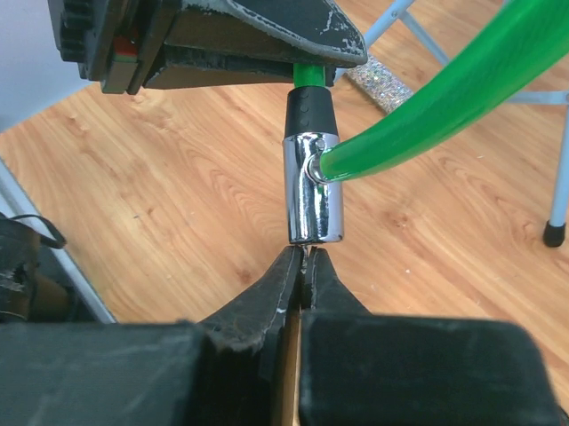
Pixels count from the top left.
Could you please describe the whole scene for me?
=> A black gripper at the top holds an item with a shiny chrome cylinder, a black collar and a curved green piece attached to its side. More black gripper parts reach up from the bottom, just beneath the cylinder. Behind them are a wood-look floor, pale metal legs with a black cap on one end, and a dark object at the left edge.
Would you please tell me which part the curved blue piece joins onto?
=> It's green, not blue; it joins the chrome cylinder.
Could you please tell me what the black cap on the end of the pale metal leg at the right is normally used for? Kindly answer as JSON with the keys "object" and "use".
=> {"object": "black cap on the end of the metal leg", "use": "protecting the floor from scratches and helping the leg not to slip"}
Are the gripper fingertips closer than 2 centimeters to the shiny chrome barrel seen at (314,186)? True or false?
=> False
